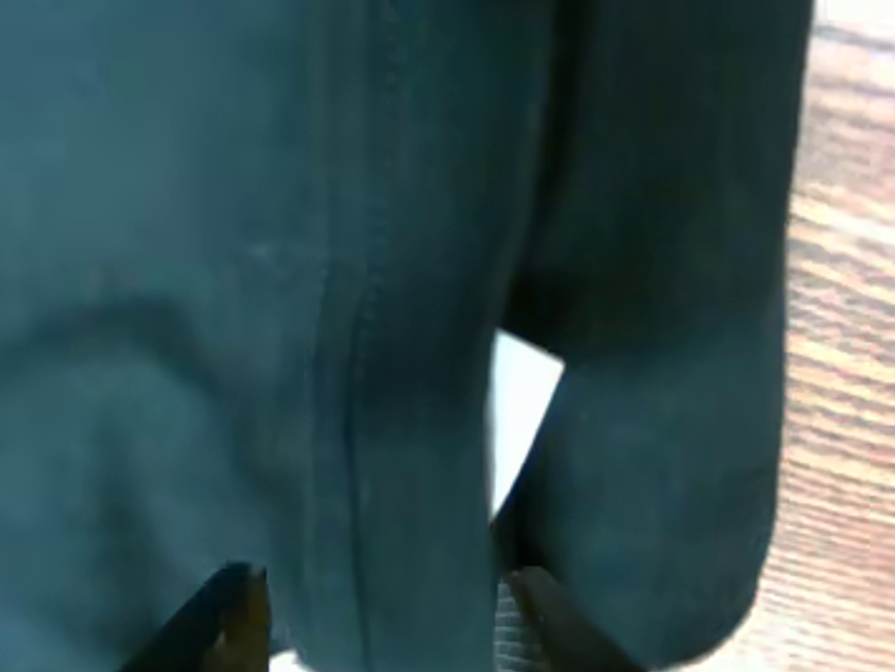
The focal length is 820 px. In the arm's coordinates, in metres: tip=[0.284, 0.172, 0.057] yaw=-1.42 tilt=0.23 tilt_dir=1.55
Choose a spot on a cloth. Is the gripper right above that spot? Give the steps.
Cloth: at (36, 237)
Spot straight below the gripper: (455, 373)
Gap right in the image: about -0.086 m
Gap up in the image: about 0.018 m
Image right, in the arm's axes = (cos(yaw), sin(yaw)) = (cos(-1.42), sin(-1.42)) = (0.150, -0.989)
Image up, in the arm's axes = (-sin(yaw), cos(yaw)) = (0.989, 0.150)
Move = gap right * image right + gap up * image up = -0.086 * (0.150, -0.989) + 0.018 * (0.989, 0.150) = (0.005, 0.088) m
Target = tip + move = (0.284, 0.172) + (0.005, 0.088) = (0.289, 0.260) m
Distance to move = sqrt(0.005^2 + 0.088^2) = 0.088 m
Lined up (within 0.02 m)? 0.088 >= 0.02, so no
